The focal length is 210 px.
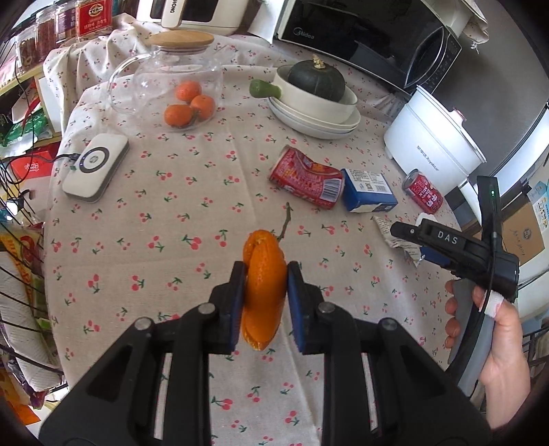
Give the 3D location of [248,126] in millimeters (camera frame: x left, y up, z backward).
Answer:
(26, 136, -300)

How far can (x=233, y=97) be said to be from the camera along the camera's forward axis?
1.072 feet

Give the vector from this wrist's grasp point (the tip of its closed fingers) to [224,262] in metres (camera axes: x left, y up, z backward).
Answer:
(0.037, -0.008, -0.057)

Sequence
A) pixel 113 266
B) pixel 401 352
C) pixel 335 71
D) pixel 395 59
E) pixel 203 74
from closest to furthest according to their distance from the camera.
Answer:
pixel 401 352, pixel 113 266, pixel 203 74, pixel 335 71, pixel 395 59

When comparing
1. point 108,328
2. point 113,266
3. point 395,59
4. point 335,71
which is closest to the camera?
point 108,328

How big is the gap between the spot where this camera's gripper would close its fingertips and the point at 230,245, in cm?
7.5

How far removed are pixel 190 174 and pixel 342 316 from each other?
0.210 metres

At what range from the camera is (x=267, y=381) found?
0.462ft

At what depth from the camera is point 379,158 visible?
14.77 inches

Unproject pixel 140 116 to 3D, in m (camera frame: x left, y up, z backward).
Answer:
(0.179, 0.143, -0.241)

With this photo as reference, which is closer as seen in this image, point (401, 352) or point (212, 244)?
point (401, 352)

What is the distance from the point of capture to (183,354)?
0.051 meters

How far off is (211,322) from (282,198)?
0.619 ft

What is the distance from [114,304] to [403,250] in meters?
0.351

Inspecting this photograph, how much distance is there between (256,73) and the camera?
13.16 inches

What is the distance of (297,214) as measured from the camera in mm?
241

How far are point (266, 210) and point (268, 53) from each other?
31.0 cm

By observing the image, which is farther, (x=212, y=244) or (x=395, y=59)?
(x=395, y=59)

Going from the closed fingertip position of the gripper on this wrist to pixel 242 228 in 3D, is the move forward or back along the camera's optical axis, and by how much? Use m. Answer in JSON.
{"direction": "forward", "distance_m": 0.080}

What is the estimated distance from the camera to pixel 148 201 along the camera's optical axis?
193 millimetres

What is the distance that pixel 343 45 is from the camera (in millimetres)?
280

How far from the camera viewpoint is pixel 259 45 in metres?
0.298

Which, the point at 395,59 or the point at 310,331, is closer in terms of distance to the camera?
the point at 310,331

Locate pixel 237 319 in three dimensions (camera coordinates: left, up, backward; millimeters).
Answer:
(12, -43, -79)

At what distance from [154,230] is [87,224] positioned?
0.079 m

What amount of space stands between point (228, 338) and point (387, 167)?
0.421 meters

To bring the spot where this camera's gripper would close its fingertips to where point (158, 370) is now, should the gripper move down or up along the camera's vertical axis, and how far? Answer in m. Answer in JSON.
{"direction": "down", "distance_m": 0.020}
